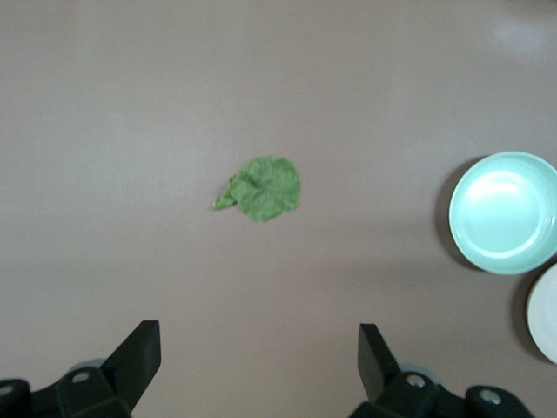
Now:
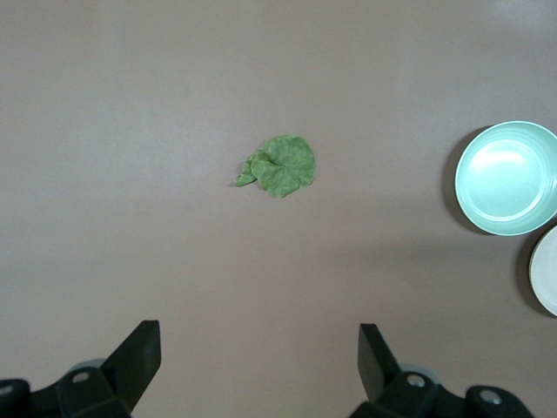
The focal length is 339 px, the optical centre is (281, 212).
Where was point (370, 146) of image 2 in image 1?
[359, 171]
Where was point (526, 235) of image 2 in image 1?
[523, 274]
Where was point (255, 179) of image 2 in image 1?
[235, 202]
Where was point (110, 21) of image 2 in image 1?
[87, 27]
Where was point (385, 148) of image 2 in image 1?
[376, 174]
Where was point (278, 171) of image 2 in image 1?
[259, 193]
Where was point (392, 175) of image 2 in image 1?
[383, 203]
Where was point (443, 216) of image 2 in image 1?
[435, 249]
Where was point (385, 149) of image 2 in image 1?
[375, 175]
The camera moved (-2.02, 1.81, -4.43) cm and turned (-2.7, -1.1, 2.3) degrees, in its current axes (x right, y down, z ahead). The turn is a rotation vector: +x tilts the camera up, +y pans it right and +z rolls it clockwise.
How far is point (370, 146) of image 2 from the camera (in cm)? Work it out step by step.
Match in image 1: (359, 171)
Lens distortion: small
Without the rotation = (359, 171) rotated by (2.7, 1.1, -2.3) degrees = (364, 151)
Disparity in x = 364 - 370 = -6 px, too small to triangulate
Estimated depth ≈ 60.4 cm
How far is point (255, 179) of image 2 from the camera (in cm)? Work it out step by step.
Match in image 1: (235, 202)
Lens distortion: small
Without the rotation = (235, 202) rotated by (2.7, 1.1, -2.3) degrees = (241, 188)
Disparity in x = 241 - 255 = -14 px
Pixels from centre = 241 - 281 = -40 px
Depth = (focal length · move right - pixels from centre · move ahead) / disparity = (339 · (-2.02) - (-40) · (-4.43)) / (-14) = (-684.78 - 177.2) / (-14) = -861.98 / (-14) = 61.6 cm
